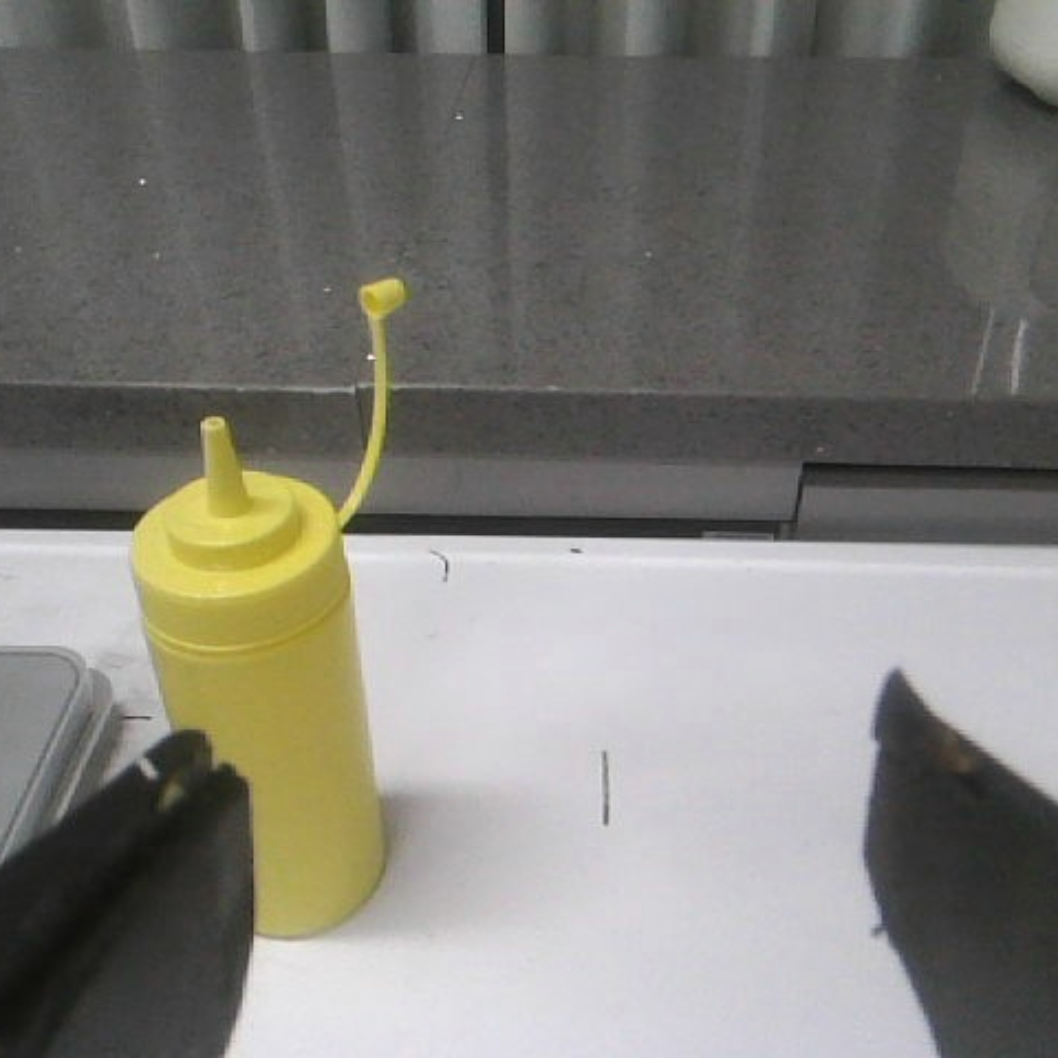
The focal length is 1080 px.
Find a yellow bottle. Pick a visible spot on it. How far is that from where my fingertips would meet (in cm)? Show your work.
Where the fingertips would meet: pixel (556, 801), depth ≈ 11.7 cm
Yellow bottle: pixel (239, 556), depth ≈ 30.3 cm
Ahead = object depth - fingertip depth = 30.3 - 11.7 = 18.6 cm
Right of the fingertips ≈ -8.4 cm
Down from the fingertips ≈ -1.7 cm
Straight-line distance = √(ahead² + right² + down²) = √(18.6² + (-8.4)² + (-1.7)²) = 20.5 cm
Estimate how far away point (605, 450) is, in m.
0.541
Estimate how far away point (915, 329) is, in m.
0.572
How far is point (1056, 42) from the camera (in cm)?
82.8
